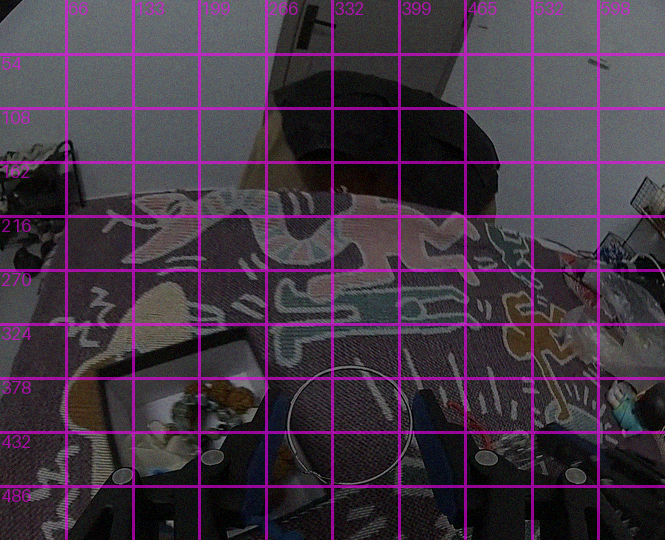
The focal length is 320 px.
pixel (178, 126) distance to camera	51.4 in
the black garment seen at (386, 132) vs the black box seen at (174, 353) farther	the black garment
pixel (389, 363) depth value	10.3 in
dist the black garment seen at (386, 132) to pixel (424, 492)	22.1 in
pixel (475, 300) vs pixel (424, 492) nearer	pixel (424, 492)
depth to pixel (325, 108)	20.0 in
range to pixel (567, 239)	33.1 in
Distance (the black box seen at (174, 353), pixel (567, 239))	43.9 in
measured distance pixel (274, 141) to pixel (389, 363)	16.9 in
